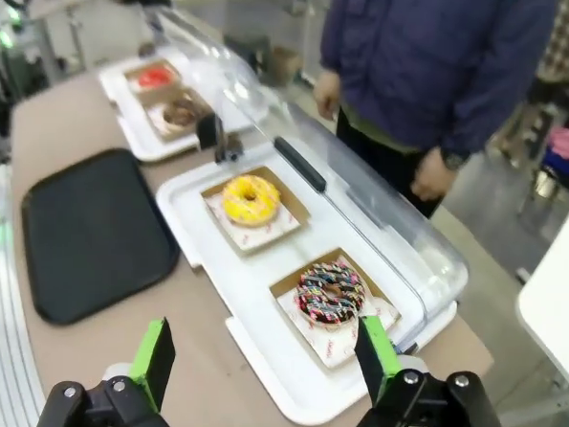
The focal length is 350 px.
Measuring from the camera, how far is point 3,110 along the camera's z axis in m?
1.717

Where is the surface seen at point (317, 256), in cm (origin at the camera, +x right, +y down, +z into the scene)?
(5.1, 6.4, 52.3)

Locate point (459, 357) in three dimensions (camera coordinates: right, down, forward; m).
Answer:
(0.256, 0.209, 0.436)

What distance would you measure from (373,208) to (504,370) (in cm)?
118.5

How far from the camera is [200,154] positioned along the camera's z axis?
0.704 m

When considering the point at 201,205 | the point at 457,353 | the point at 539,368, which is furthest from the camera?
the point at 539,368

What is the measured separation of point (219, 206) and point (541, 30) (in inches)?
23.94

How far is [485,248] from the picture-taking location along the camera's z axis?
4.866 feet

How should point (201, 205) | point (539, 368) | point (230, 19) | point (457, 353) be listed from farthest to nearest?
1. point (230, 19)
2. point (539, 368)
3. point (201, 205)
4. point (457, 353)

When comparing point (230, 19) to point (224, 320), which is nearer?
point (224, 320)

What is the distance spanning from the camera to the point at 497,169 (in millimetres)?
1791

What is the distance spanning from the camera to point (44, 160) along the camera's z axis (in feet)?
2.213

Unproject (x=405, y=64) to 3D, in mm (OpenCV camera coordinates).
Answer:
(203, -249, 525)

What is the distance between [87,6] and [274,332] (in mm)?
2671

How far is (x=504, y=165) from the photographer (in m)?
1.806

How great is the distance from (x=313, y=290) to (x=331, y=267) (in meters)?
0.045

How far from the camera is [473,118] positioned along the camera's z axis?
504 mm

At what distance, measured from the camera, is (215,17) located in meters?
2.018

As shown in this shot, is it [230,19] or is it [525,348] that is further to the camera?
[230,19]

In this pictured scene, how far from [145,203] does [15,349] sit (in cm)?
38.2

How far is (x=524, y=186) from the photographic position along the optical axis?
1693mm

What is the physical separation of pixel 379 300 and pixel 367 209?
5.25 inches

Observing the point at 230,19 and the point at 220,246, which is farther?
the point at 230,19
